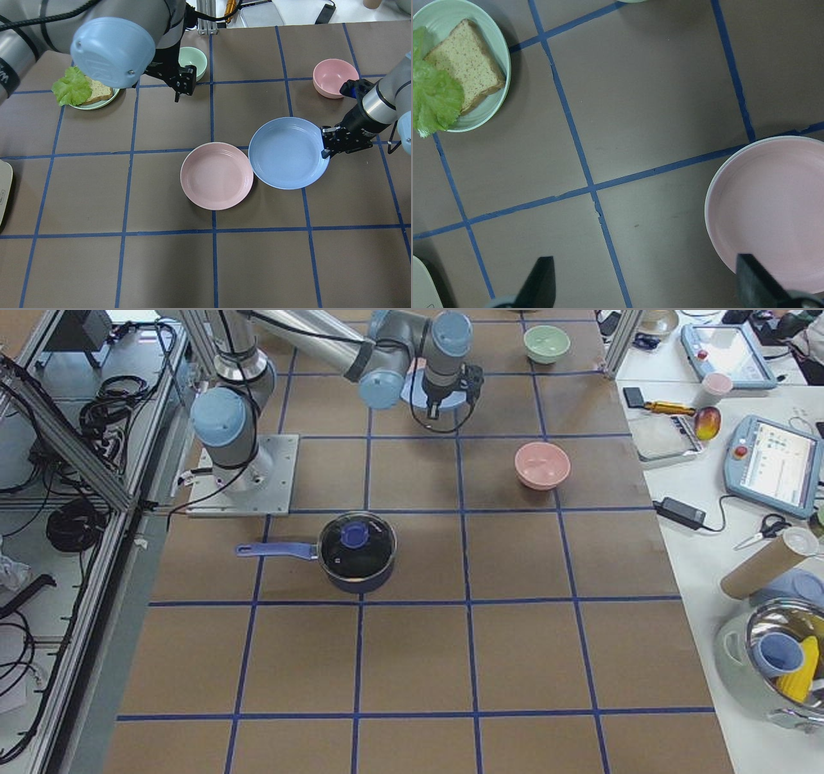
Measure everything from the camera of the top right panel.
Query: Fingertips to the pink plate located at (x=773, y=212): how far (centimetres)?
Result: Something like 31.5 centimeters.
